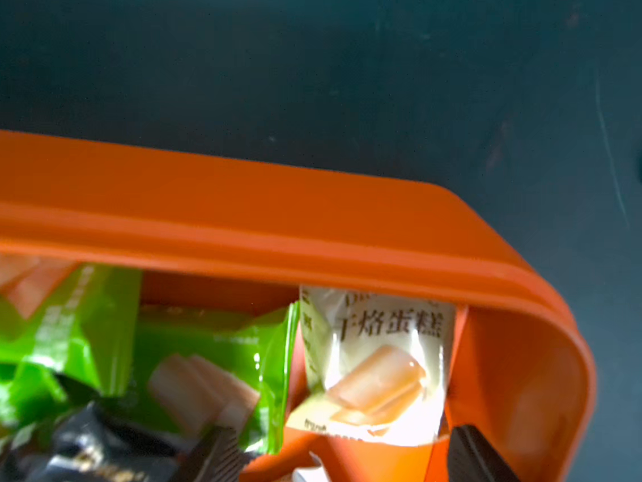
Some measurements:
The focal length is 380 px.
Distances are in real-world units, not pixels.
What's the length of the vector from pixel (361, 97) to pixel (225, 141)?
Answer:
4.1 centimetres or so.
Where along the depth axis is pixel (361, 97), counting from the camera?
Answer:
10.8 centimetres or so.
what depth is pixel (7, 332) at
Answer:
Its depth is about 9.2 centimetres.
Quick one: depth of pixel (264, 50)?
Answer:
Roughly 10.4 centimetres from the viewpoint.
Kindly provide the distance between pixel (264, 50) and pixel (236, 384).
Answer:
That's roughly 9.0 centimetres.
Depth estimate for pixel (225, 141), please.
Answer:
I'd estimate 11.1 centimetres.
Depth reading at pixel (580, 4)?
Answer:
That's 10.2 centimetres.
